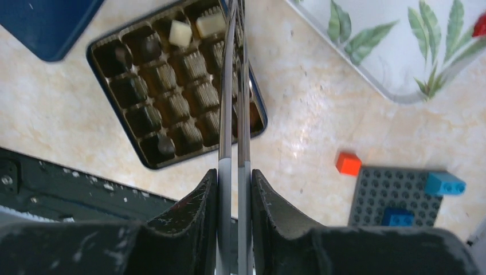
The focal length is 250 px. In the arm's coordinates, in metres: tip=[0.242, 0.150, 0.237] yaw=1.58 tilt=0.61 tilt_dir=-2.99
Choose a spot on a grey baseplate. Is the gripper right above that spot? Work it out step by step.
Grey baseplate: pixel (390, 186)
Where the gripper would land: (252, 117)
Error right in the image ~ 0.211 m
Error up in the image ~ -0.105 m
Image right, in the arm's axes = (cos(yaw), sin(yaw)) = (cos(1.58), sin(1.58)) = (-0.009, 1.000)
Image up, in the arm's axes = (-sin(yaw), cos(yaw)) = (-1.000, -0.009)
Move = error right * image right + error up * image up = 0.211 * (-0.009, 1.000) + (-0.105) * (-1.000, -0.009) = (0.103, 0.212) m
New position = tip + move = (0.242, 0.150) + (0.103, 0.212) = (0.345, 0.362) m
Distance to move = sqrt(0.103**2 + 0.212**2) = 0.236 m
Lined up (within 0.02 m)? 0.236 >= 0.02, so no
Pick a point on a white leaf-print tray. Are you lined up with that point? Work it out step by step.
White leaf-print tray: pixel (404, 40)
Where the gripper would land: (252, 117)
Error right in the image ~ 0.191 m
Error up in the image ~ 0.101 m
Image right, in the arm's axes = (cos(yaw), sin(yaw)) = (cos(1.58), sin(1.58)) = (-0.009, 1.000)
Image up, in the arm's axes = (-sin(yaw), cos(yaw)) = (-1.000, -0.009)
Move = error right * image right + error up * image up = 0.191 * (-0.009, 1.000) + 0.101 * (-1.000, -0.009) = (-0.103, 0.190) m
New position = tip + move = (0.242, 0.150) + (-0.103, 0.190) = (0.139, 0.340) m
Distance to move = sqrt((-0.103)**2 + 0.190**2) = 0.216 m
Lined up (within 0.02 m)? 0.216 >= 0.02, so no
